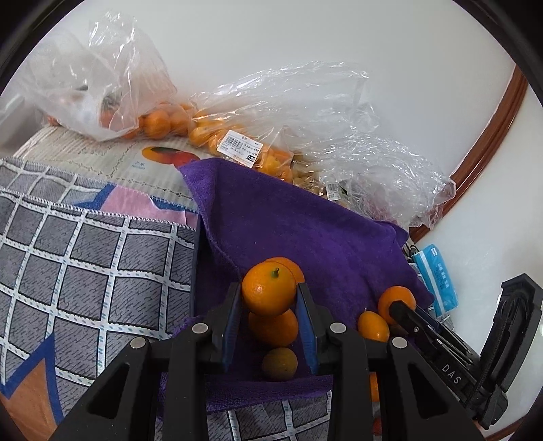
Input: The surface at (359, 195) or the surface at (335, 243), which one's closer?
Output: The surface at (335, 243) is closer to the camera.
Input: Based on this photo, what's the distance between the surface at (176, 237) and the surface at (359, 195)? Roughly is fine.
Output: 28cm or so.
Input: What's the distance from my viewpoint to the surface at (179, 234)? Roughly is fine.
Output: About 16cm.
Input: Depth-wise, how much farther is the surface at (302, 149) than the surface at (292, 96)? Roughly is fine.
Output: The surface at (302, 149) sits 6cm further back.
